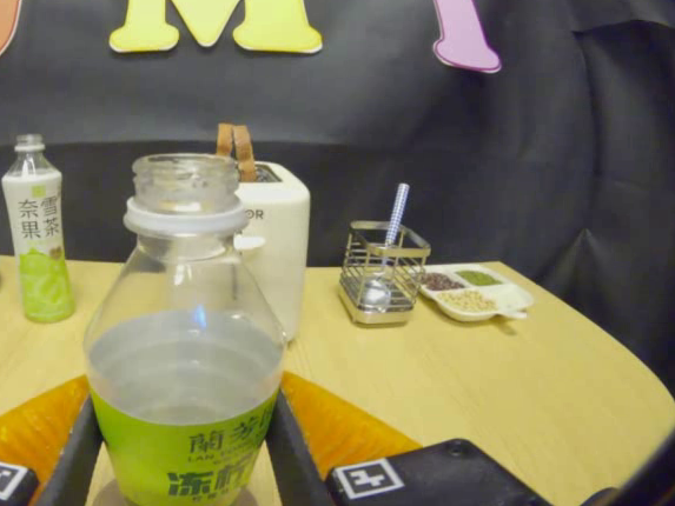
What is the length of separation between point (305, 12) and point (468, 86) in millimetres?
328

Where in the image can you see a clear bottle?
(183,348)

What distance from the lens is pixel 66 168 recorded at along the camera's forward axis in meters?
0.45

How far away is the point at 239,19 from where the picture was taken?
479 millimetres

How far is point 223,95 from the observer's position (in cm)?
50.6

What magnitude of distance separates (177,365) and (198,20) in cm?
60.1

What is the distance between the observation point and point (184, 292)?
9.1 centimetres

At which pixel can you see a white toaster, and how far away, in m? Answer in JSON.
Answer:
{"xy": [282, 242], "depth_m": 0.303}

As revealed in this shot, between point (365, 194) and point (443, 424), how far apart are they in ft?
1.44

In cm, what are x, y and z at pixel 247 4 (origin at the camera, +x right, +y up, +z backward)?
(-9.9, 45.6, -47.5)

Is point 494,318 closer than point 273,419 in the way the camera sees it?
No

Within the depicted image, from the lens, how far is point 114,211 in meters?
0.50

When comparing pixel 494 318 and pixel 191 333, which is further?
pixel 494 318

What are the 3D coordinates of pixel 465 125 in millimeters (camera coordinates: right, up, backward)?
(260, 251, -641)

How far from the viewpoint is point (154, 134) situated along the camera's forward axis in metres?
0.49

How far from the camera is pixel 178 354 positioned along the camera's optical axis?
8.7 cm

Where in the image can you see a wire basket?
(382, 273)

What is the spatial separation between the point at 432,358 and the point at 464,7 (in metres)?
0.70

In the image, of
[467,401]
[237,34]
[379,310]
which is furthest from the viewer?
[237,34]

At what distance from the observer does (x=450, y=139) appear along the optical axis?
64.0 centimetres
